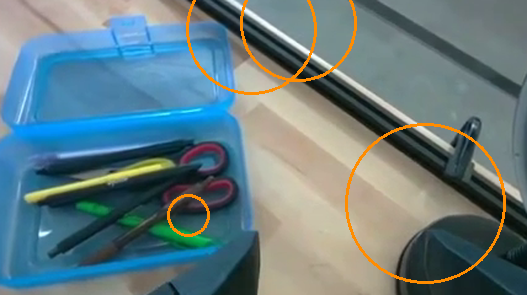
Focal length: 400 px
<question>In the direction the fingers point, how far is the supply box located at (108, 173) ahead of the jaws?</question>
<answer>26 cm from the fingertips.</answer>
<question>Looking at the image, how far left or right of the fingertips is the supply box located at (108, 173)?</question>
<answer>Looks like 21 cm to the left.</answer>
